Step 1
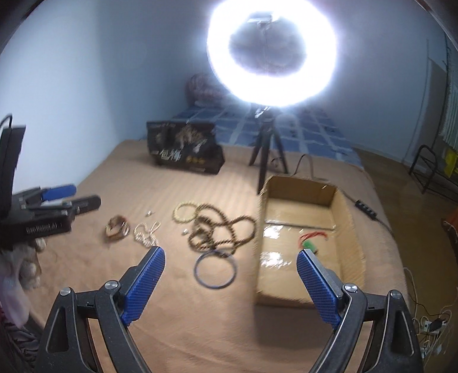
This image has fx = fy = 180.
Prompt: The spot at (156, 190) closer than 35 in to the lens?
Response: yep

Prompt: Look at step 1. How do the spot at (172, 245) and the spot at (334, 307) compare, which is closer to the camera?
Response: the spot at (334, 307)

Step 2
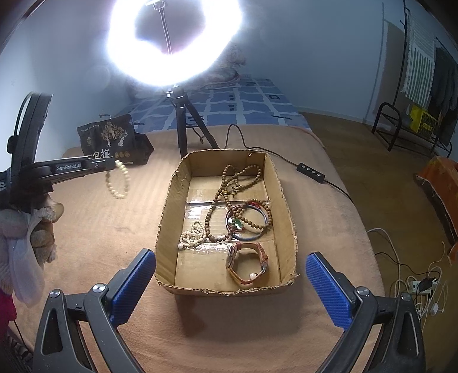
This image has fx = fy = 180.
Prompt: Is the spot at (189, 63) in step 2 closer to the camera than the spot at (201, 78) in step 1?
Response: yep

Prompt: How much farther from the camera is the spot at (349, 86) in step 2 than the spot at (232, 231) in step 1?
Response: 38.4 in

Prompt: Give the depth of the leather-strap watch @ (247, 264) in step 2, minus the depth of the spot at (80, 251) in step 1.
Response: -1.7 in

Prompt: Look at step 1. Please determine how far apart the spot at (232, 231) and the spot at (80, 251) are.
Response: 14.0 in

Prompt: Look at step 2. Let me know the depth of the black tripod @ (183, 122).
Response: 14.7 in

